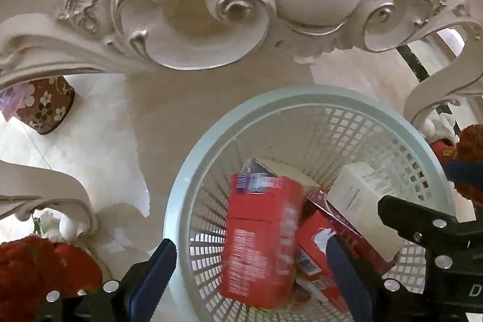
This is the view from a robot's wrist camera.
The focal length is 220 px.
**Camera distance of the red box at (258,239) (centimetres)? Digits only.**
16.2

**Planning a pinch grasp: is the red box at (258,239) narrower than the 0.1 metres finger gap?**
Yes.

